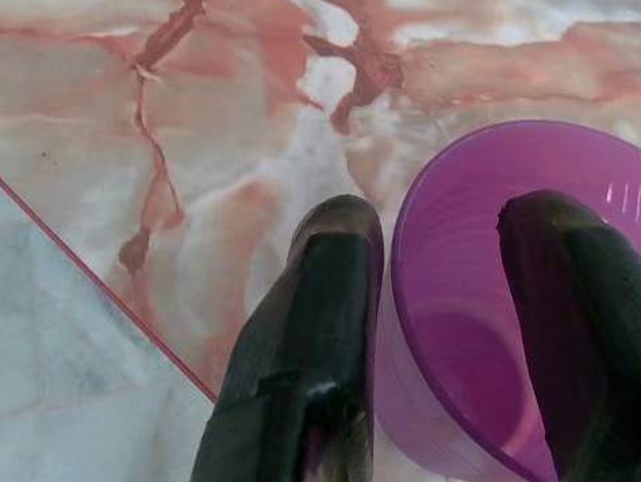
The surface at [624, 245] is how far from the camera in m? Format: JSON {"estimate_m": 0.071}
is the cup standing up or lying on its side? the cup is standing upright.
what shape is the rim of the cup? round
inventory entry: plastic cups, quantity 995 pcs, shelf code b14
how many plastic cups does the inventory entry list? the entry lists 995 pcs.
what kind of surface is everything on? a marble-patterned surface
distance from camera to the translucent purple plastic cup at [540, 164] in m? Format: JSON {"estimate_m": 0.123}
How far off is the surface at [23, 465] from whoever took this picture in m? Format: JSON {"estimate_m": 0.146}
